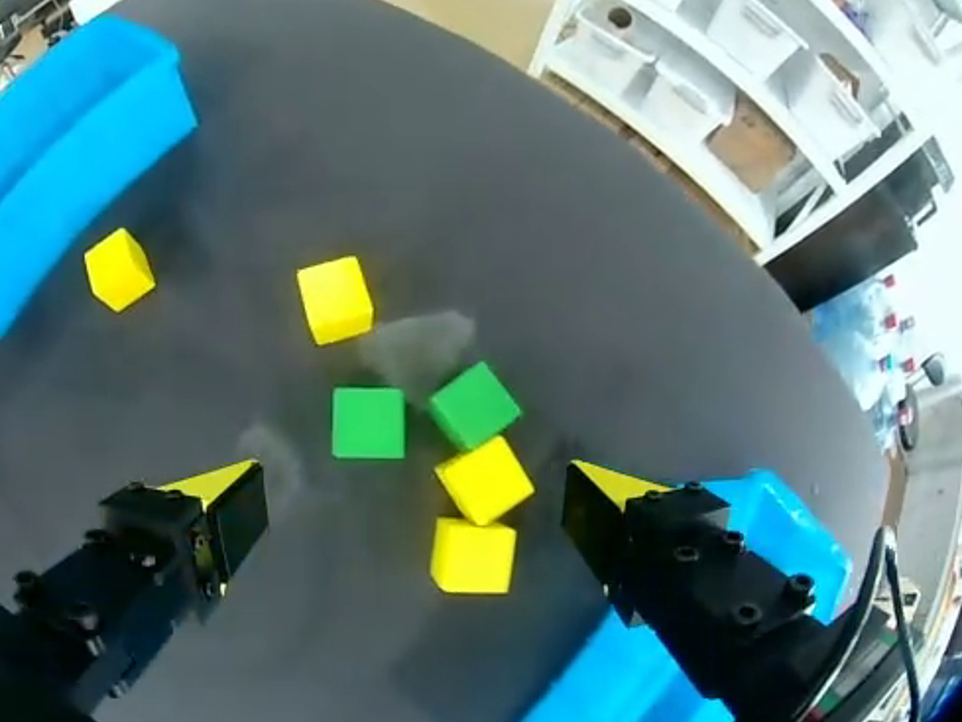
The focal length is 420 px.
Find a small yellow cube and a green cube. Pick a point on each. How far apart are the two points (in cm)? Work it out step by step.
Small yellow cube: at (117, 266), depth: about 17.7 cm
Green cube: at (471, 406), depth: about 17.6 cm
Gap across the image: about 19.9 cm
Depth gap = 17.7 - 17.6 = 0.1 cm
Straight-line distance = sqrt(gap across the image^2 + depth gap^2) = sqrt(19.9^2 + 0.1^2) = 19.9 cm
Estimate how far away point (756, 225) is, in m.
1.07
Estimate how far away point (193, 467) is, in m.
0.18
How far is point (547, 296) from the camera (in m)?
0.23
